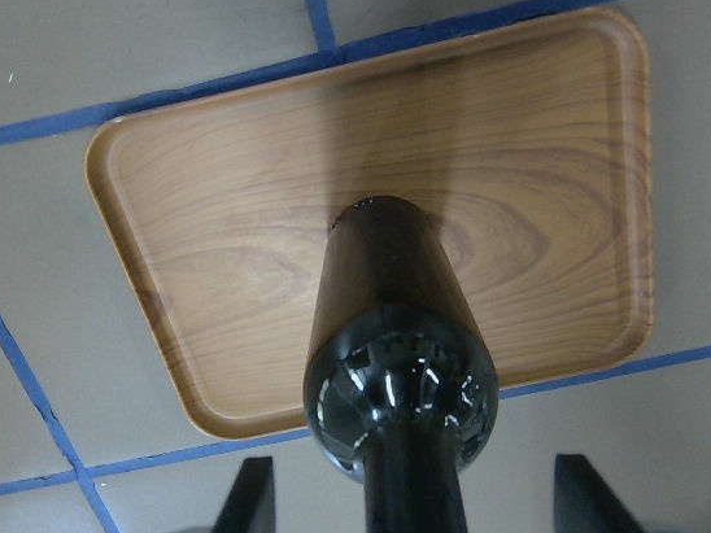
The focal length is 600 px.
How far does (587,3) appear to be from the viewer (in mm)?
306

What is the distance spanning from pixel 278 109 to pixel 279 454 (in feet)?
0.799

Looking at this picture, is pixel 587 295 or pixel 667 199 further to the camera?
pixel 587 295

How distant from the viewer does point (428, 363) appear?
0.667ft

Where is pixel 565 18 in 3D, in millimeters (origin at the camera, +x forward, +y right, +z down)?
(306, 108, -128)

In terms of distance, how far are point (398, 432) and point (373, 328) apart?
3.9cm

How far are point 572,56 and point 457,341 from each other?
0.618ft

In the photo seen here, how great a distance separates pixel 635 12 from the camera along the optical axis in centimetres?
30.8

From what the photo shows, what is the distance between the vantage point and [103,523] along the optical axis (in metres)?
0.457

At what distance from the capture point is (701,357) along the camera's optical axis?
1.318 feet

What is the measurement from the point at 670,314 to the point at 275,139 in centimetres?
27.4

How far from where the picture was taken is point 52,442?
0.423 m

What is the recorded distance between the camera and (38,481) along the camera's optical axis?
0.438 meters

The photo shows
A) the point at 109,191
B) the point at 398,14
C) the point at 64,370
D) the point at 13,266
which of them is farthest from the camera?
the point at 64,370

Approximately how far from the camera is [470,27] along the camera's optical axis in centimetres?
31.0

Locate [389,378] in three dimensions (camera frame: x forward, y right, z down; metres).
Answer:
(0.199, 0.011, 0.037)

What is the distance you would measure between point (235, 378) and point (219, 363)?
15 mm

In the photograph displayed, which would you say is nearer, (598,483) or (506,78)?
(598,483)

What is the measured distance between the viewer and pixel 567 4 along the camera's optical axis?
12.05 inches

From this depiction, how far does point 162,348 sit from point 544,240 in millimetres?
247

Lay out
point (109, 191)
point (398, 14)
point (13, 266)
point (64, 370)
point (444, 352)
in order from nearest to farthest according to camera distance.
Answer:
1. point (444, 352)
2. point (398, 14)
3. point (109, 191)
4. point (13, 266)
5. point (64, 370)

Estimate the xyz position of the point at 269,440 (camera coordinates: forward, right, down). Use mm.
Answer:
(425, -61, 123)

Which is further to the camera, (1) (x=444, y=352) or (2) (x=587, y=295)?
(2) (x=587, y=295)
